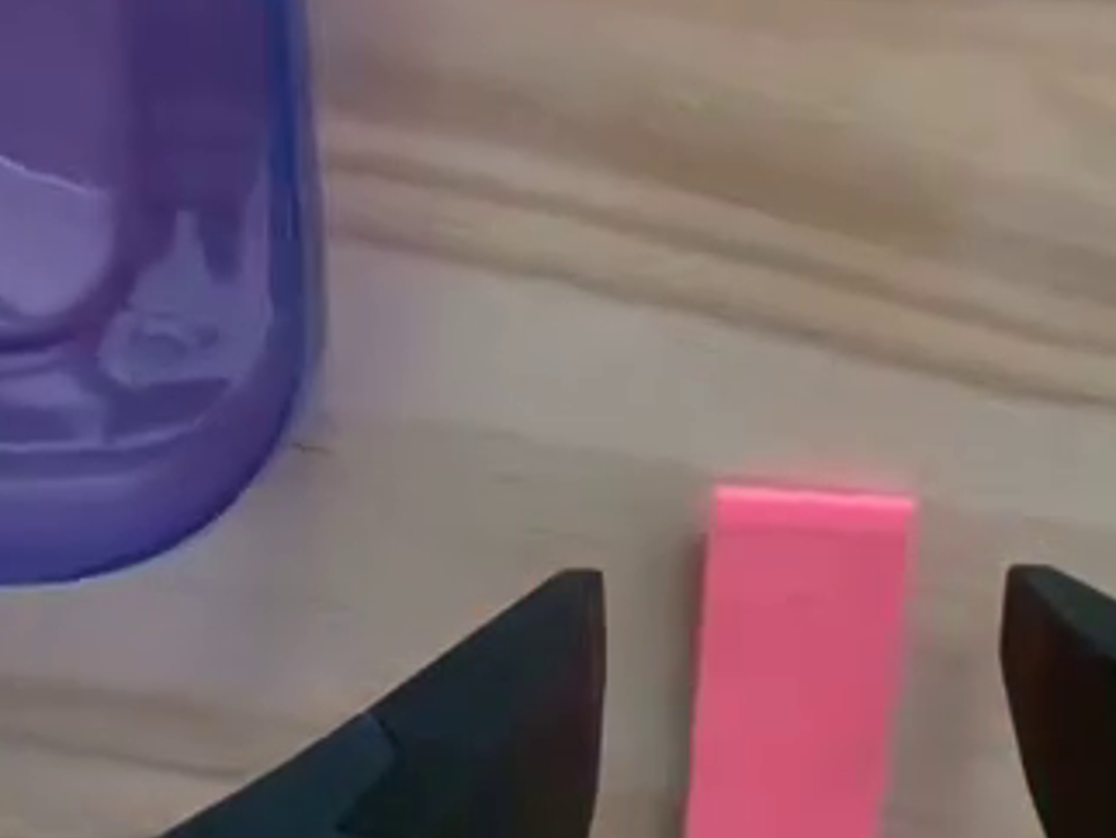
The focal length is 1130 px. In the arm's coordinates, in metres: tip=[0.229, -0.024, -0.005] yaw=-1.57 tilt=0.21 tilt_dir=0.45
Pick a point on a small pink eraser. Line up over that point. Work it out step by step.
Small pink eraser: pixel (802, 708)
Spot straight below the gripper: (820, 594)
Offset right in the picture ≈ -0.002 m
Offset up in the picture ≈ -0.013 m
Picture right, in the arm's axes = (cos(yaw), sin(yaw)) = (cos(-1.57), sin(-1.57)) = (0.001, -1.000)
Picture up, in the arm's axes = (-sin(yaw), cos(yaw)) = (1.000, 0.001)
Move = offset right × picture right + offset up × picture up = -0.002 × (0.001, -1.000) + (-0.013) × (1.000, 0.001) = (-0.013, 0.002) m
Target = tip + move = (0.229, -0.024) + (-0.013, 0.002) = (0.216, -0.022) m
Distance to move = √((-0.013)² + 0.002²) = 0.013 m
Already lined up (within 0.02 m)? 0.013 < 0.02, so yes
